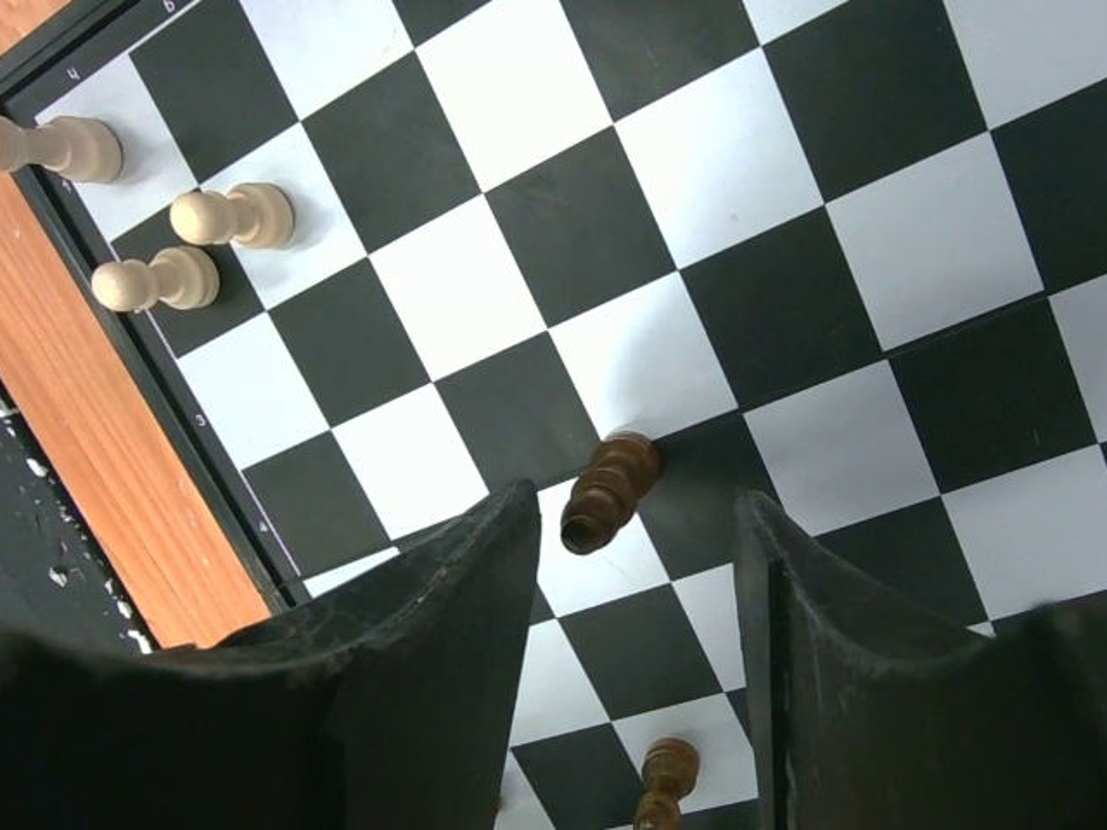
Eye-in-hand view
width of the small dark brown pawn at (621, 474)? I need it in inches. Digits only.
0.5
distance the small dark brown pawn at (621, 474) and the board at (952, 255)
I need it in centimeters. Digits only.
8.5
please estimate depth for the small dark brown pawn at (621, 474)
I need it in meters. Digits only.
0.160
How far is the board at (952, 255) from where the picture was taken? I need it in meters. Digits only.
0.159
